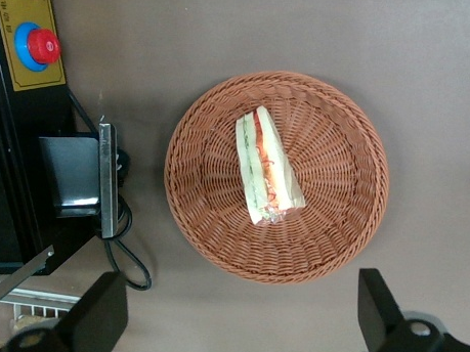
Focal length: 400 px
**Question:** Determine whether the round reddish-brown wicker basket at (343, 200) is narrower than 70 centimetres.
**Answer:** Yes.

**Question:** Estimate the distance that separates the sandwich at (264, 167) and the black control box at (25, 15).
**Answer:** ~33.5 centimetres.

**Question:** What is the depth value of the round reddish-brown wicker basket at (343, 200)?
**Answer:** ~56.3 centimetres.

